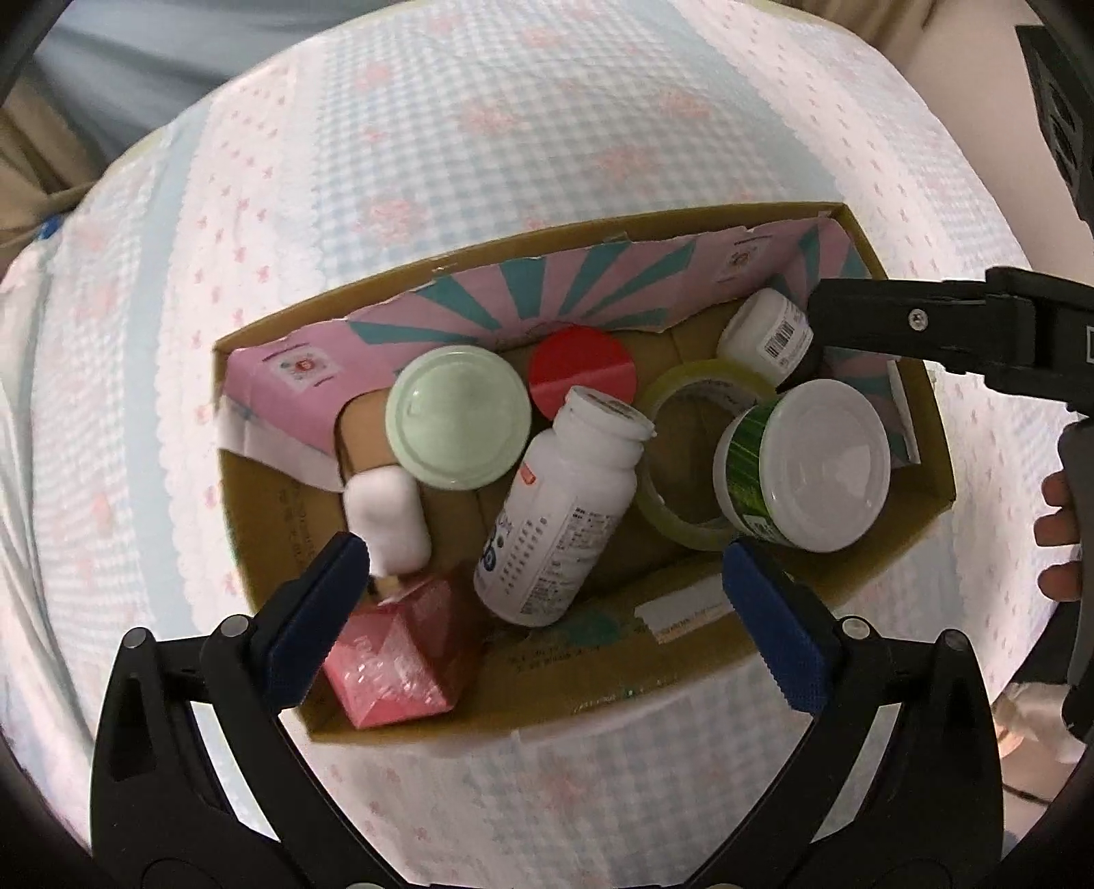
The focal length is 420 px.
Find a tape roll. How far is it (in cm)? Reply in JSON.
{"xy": [716, 381], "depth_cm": 21.1}
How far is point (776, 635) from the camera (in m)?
0.075
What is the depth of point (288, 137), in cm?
29.8
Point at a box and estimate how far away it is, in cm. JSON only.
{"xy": [598, 656], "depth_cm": 15.1}
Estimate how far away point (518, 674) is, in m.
0.153
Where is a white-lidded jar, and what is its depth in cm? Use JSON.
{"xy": [575, 483], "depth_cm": 16.0}
